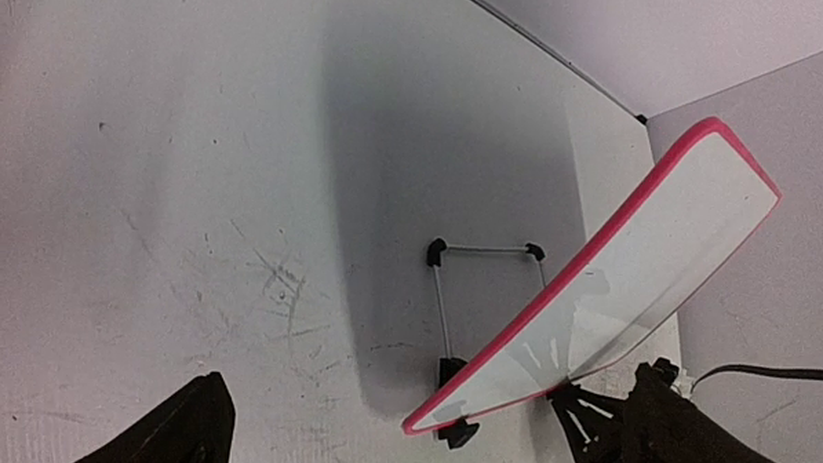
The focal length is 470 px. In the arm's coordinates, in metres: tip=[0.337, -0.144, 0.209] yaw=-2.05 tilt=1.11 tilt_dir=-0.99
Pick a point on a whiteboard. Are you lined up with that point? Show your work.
Whiteboard: pixel (706, 196)
Spot straight below the gripper: (177, 370)
Error right in the image ≈ 0.191 m
Error up in the image ≈ 0.092 m
Image right, in the arm's axes = (cos(yaw), sin(yaw)) = (cos(-2.05), sin(-2.05)) = (-0.461, -0.887)
Image up, in the arm's axes = (-sin(yaw), cos(yaw)) = (0.887, -0.461)
Move = error right * image right + error up * image up = 0.191 * (-0.461, -0.887) + 0.092 * (0.887, -0.461) = (-0.006, -0.212) m
Goal = tip + move = (0.337, -0.144) + (-0.006, -0.212) = (0.331, -0.356) m
Distance to move = sqrt((-0.006)^2 + (-0.212)^2) = 0.212 m
Lined up (within 0.02 m)? 0.212 >= 0.02, so no
